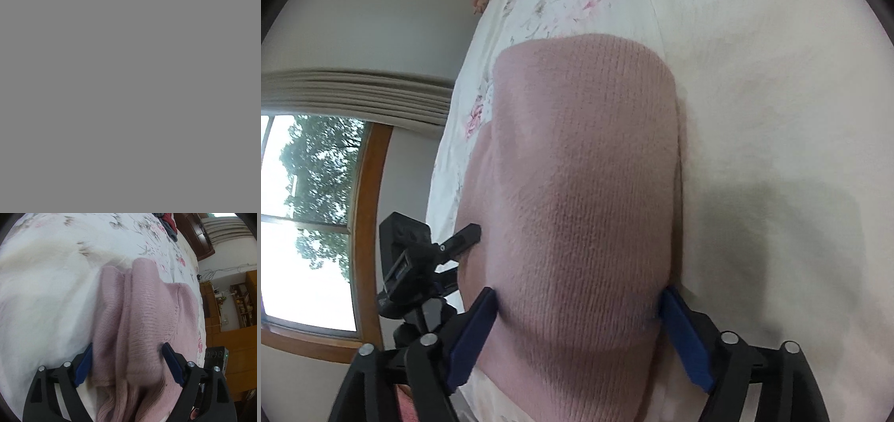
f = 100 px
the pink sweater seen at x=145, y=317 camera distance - 9.4 cm
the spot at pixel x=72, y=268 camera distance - 8.8 cm
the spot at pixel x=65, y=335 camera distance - 7.8 cm
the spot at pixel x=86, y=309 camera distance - 9.9 cm
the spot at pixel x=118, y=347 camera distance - 9.6 cm
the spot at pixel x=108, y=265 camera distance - 12.5 cm
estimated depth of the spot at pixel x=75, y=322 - 8.8 cm
